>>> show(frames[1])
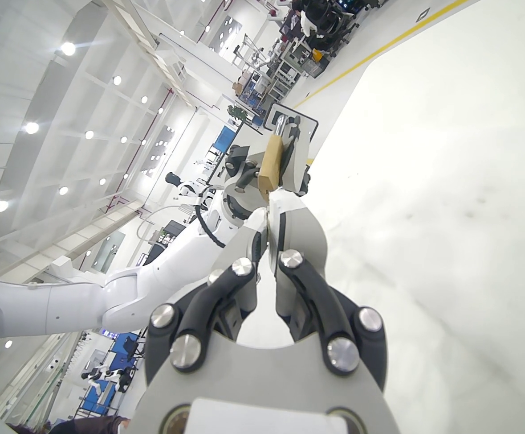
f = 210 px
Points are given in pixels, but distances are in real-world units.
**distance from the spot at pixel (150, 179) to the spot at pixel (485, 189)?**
744.2 centimetres

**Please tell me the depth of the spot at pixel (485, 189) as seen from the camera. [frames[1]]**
19.3 centimetres

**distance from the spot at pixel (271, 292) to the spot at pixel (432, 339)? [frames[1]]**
30.3 centimetres

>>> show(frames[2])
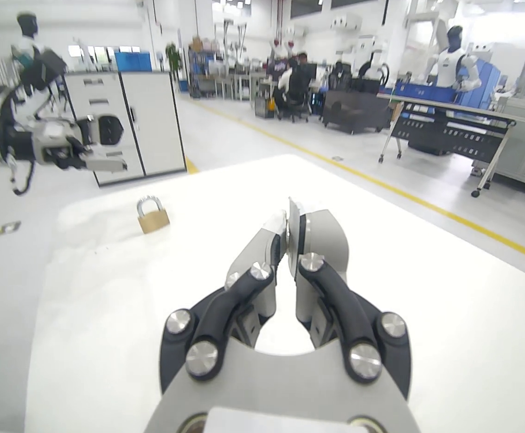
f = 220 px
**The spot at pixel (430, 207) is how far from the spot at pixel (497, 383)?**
192.8 centimetres

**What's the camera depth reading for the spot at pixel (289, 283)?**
29.0 centimetres

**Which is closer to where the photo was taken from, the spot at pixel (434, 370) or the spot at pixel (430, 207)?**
The spot at pixel (434, 370)

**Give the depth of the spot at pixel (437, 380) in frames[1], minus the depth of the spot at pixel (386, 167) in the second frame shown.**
-222.6 centimetres

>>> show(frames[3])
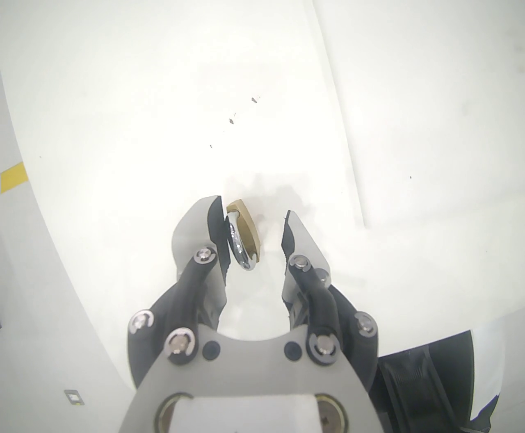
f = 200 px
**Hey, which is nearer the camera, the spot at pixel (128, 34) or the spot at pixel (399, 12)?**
The spot at pixel (399, 12)

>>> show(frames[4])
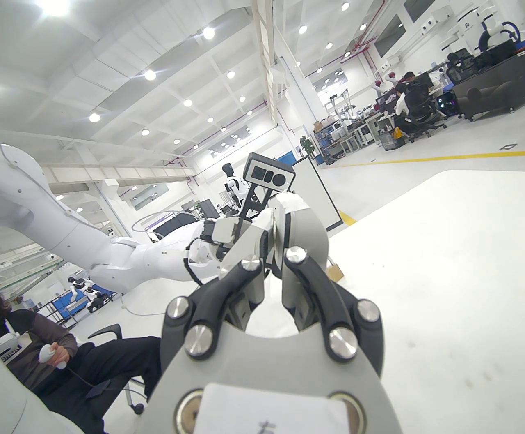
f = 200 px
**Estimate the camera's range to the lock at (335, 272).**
39.7 centimetres

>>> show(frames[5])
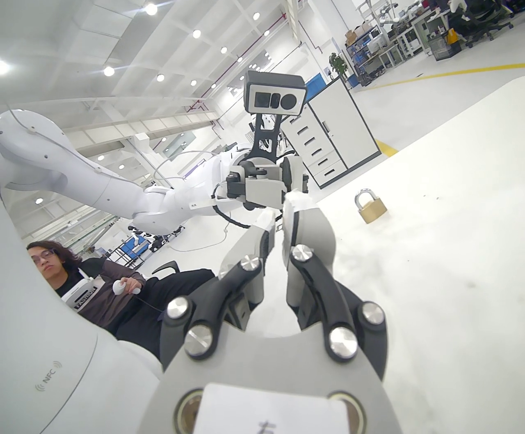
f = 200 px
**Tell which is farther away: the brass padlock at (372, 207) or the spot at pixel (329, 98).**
The spot at pixel (329, 98)

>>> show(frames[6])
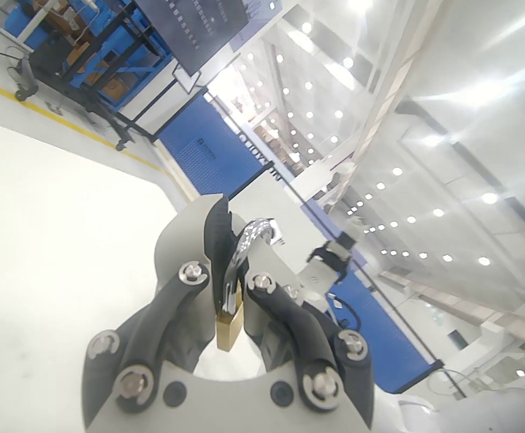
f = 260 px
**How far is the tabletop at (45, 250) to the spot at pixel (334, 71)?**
659.3 centimetres

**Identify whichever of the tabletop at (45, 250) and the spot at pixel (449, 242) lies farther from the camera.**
The spot at pixel (449, 242)

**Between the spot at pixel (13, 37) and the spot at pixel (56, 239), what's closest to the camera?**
The spot at pixel (56, 239)

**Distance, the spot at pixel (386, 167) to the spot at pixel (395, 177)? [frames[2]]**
29.2 centimetres

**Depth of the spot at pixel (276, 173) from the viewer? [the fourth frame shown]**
28.3 centimetres

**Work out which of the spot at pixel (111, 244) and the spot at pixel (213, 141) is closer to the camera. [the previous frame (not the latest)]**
The spot at pixel (111, 244)

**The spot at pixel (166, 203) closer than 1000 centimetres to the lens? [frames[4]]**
Yep

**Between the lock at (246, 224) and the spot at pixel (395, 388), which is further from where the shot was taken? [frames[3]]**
The spot at pixel (395, 388)

